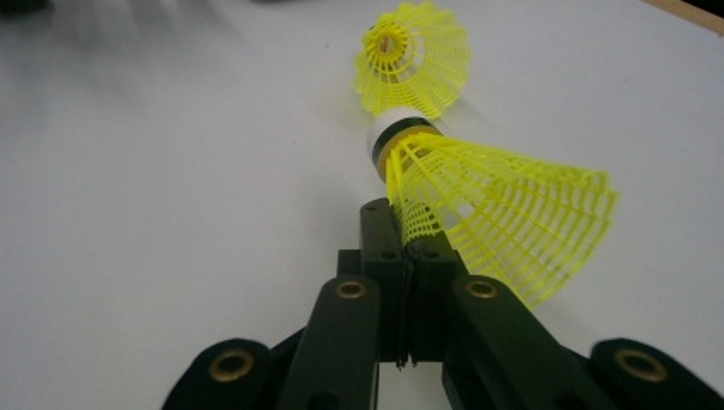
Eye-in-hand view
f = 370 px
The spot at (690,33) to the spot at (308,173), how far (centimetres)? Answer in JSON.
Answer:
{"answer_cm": 34.4}
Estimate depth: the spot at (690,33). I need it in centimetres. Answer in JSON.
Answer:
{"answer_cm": 30.5}
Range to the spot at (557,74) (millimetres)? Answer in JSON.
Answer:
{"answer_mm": 258}
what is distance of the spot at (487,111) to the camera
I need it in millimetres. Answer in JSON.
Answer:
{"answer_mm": 227}
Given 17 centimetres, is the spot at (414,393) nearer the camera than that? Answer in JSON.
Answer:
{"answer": true}
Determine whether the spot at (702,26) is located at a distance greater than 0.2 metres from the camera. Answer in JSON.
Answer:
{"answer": true}
